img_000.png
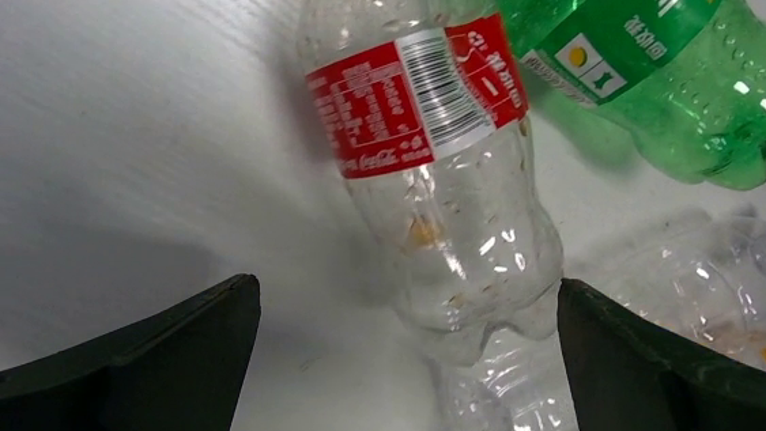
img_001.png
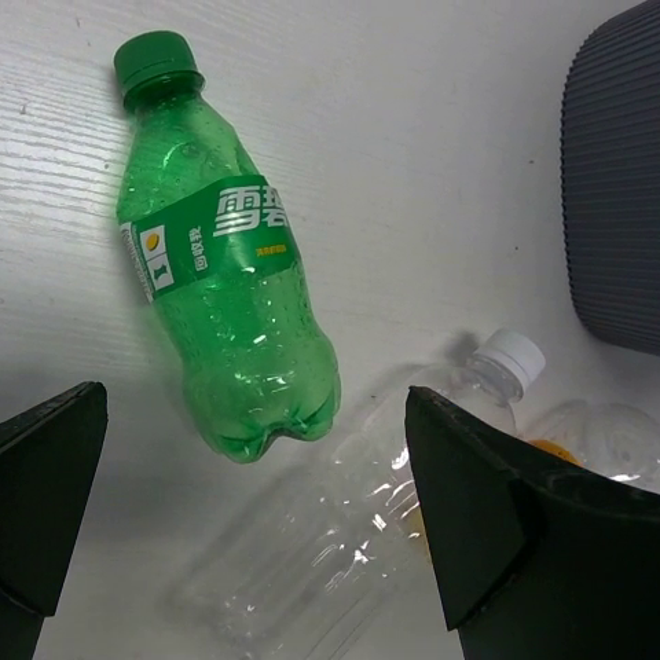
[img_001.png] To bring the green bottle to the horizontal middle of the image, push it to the right.
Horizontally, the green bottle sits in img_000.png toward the right.
